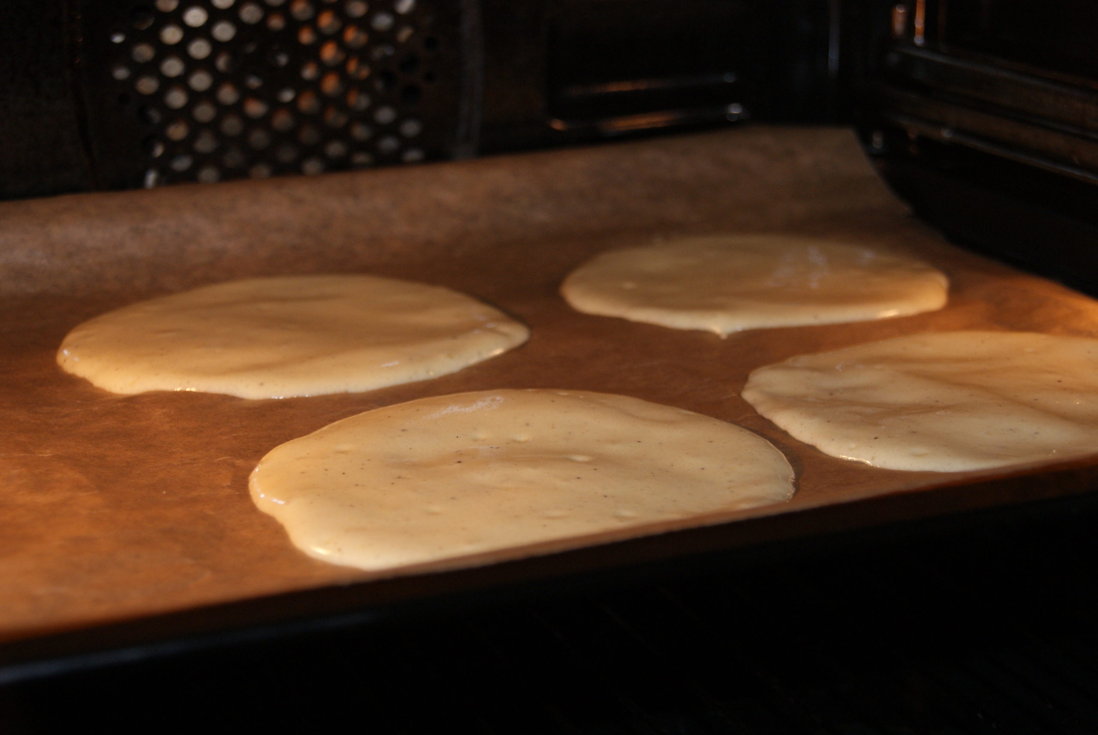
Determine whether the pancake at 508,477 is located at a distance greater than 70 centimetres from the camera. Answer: No.
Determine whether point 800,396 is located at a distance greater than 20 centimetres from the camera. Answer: Yes.
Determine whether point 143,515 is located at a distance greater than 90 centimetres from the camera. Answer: No.
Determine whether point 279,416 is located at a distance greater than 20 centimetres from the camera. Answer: Yes.
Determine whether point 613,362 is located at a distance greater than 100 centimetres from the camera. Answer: No.
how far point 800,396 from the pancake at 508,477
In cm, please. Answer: 9.6 centimetres.
